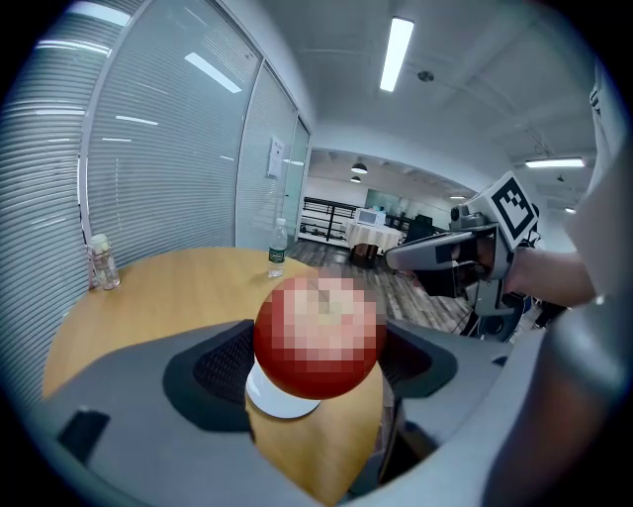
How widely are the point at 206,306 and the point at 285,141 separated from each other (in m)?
1.727

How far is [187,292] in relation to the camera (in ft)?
1.136

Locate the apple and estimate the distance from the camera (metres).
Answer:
[318, 337], 0.063 metres

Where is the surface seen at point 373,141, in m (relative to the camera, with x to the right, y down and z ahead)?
(0.851, -1.691, 1.848)

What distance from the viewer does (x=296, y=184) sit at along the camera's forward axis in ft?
6.425

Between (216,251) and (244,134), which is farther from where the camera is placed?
(244,134)

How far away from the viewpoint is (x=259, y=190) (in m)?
1.246

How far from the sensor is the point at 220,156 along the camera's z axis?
2.421 ft

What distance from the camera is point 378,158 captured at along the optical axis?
1956 millimetres

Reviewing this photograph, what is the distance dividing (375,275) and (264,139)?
6.066 ft

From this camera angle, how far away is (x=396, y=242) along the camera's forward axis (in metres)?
1.559

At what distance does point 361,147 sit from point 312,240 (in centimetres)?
172.0

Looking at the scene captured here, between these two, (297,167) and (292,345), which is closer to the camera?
(292,345)

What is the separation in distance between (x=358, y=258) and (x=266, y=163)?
1657mm

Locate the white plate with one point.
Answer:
(282, 400)

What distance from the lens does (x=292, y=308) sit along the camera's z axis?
72 millimetres

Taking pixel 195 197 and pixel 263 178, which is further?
pixel 263 178

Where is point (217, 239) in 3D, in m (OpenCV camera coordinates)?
(-0.678, -0.101, 0.909)

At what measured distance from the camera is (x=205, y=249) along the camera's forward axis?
1.938 feet
